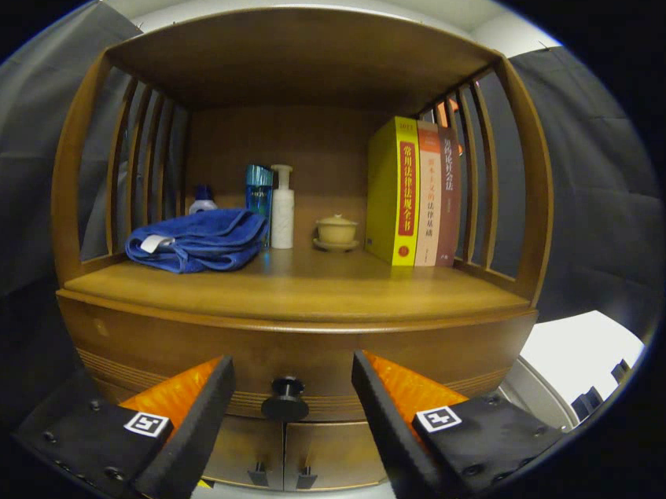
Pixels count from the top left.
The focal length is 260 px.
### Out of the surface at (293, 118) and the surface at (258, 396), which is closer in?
the surface at (258, 396)

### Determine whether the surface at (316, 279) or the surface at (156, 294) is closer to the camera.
the surface at (156, 294)

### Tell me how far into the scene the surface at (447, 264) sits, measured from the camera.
17.2in

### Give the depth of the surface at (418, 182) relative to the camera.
16.1in

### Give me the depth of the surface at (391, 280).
13.0in

